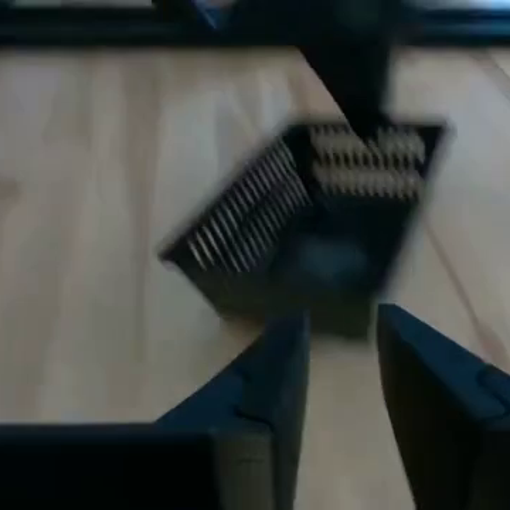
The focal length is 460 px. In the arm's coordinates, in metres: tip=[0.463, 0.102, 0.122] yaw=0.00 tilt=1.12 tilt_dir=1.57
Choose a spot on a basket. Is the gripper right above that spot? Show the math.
Basket: pixel (310, 234)
Where the gripper would land: (330, 499)
Gap right in the picture ≈ -0.009 m
Gap up in the picture ≈ 0.159 m
Picture right, in the arm's axes = (cos(yaw), sin(yaw)) = (cos(0.00), sin(0.00)) = (1.000, 0.000)
Picture up, in the arm's axes = (-sin(yaw), cos(yaw)) = (0.000, 1.000)
Move = gap right × picture right + gap up × picture up = -0.009 × (1.000, 0.000) + 0.159 × (0.000, 1.000) = (-0.009, 0.159) m
Target = tip + move = (0.463, 0.102) + (-0.009, 0.159) = (0.454, 0.261) m
Length of the move = √((-0.009)² + 0.159²) = 0.159 m
Lined up (within 0.02 m)? 0.159 ≥ 0.02, so no
